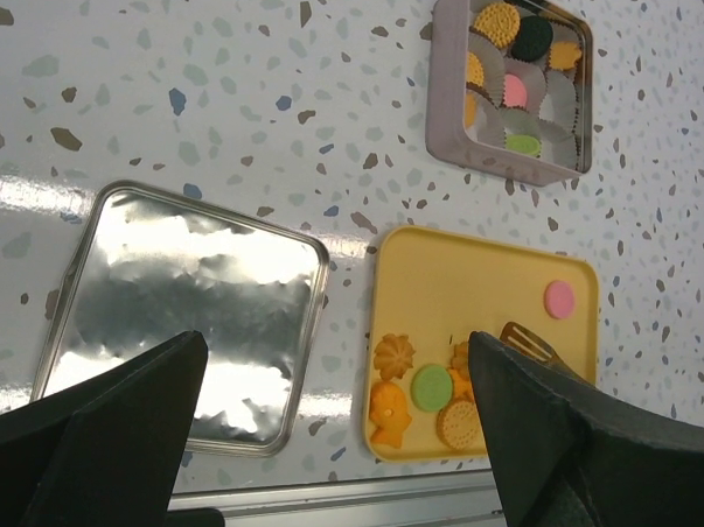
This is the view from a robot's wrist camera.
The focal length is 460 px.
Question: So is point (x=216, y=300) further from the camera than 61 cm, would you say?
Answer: No

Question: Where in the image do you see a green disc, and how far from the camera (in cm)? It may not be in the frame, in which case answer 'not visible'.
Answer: (x=432, y=386), 43.5 cm

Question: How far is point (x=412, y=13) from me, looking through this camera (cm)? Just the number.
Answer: 46.8

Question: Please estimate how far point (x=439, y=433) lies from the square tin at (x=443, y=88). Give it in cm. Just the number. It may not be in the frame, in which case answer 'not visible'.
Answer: 33.7

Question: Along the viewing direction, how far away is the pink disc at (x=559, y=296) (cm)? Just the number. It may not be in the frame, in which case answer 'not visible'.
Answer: 52.1

